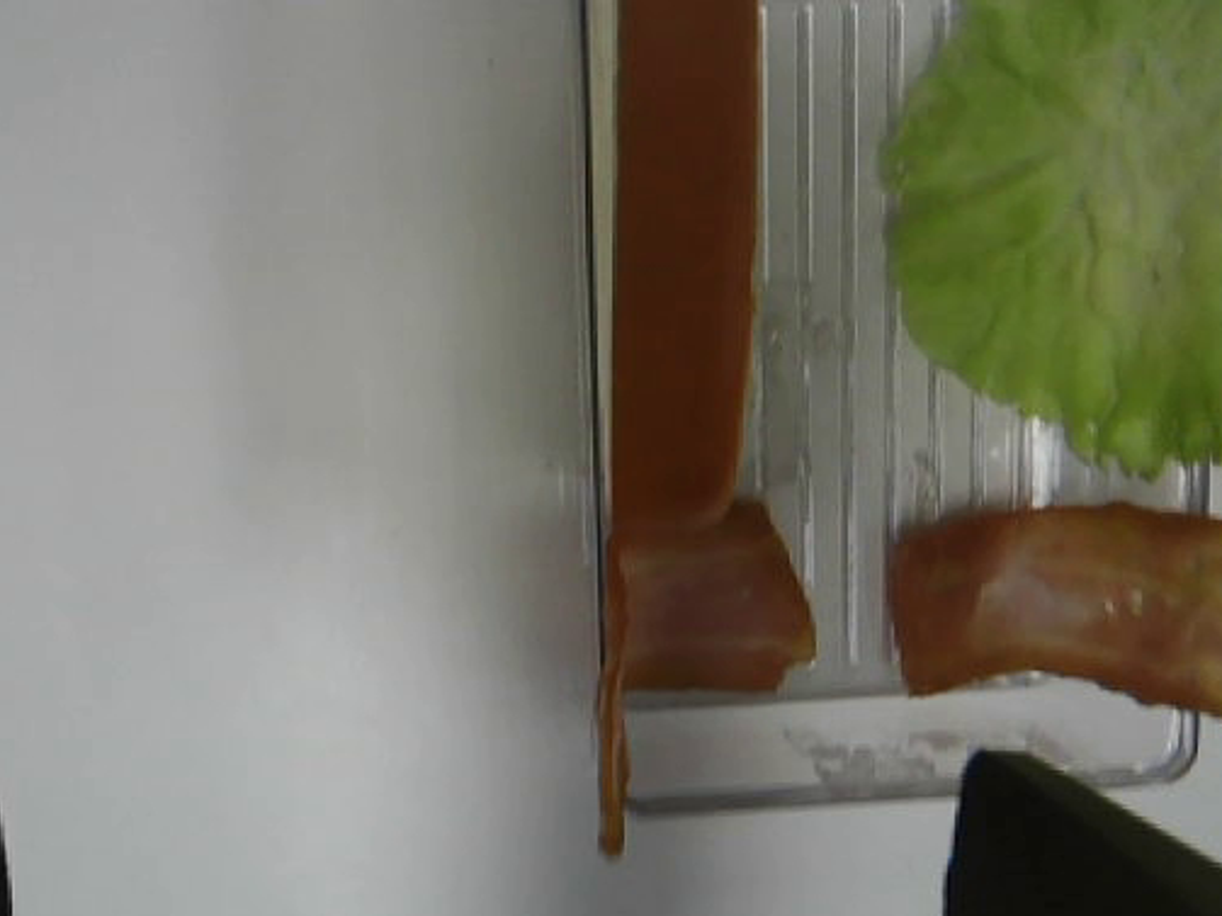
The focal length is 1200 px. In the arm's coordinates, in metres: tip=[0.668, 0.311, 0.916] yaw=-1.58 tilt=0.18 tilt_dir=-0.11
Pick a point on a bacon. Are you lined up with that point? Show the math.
Bacon: pixel (713, 628)
Going straight down, the gripper lands at: (450, 518)
Error right in the image ≈ 0.068 m
Error up in the image ≈ -0.026 m
Image right, in the arm's axes = (cos(yaw), sin(yaw)) = (cos(-1.58), sin(-1.58)) = (-0.009, -1.000)
Image up, in the arm's axes = (-sin(yaw), cos(yaw)) = (1.000, -0.009)
Move = error right × image right + error up × image up = 0.068 × (-0.009, -1.000) + (-0.026) × (1.000, -0.009) = (-0.027, -0.068) m
Goal = tip + move = (0.668, 0.311) + (-0.027, -0.068) = (0.641, 0.243) m
Length of the move = √((-0.027)² + (-0.068)²) = 0.073 m
Lined up (within 0.02 m)? 0.073 ≥ 0.02, so no
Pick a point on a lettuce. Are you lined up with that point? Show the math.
Lettuce: pixel (1089, 219)
Going straight down, the gripper lands at: (450, 518)
Error right in the image ≈ 0.143 m
Error up in the image ≈ 0.074 m
Image right, in the arm's axes = (cos(yaw), sin(yaw)) = (cos(-1.58), sin(-1.58)) = (-0.009, -1.000)
Image up, in the arm's axes = (-sin(yaw), cos(yaw)) = (1.000, -0.009)
Move = error right × image right + error up × image up = 0.143 × (-0.009, -1.000) + 0.074 × (1.000, -0.009) = (0.073, -0.144) m
Goal = tip + move = (0.668, 0.311) + (0.073, -0.144) = (0.741, 0.167) m
Length of the move = √(0.073² + (-0.144)²) = 0.161 m
Lined up (within 0.02 m)? 0.161 ≥ 0.02, so no
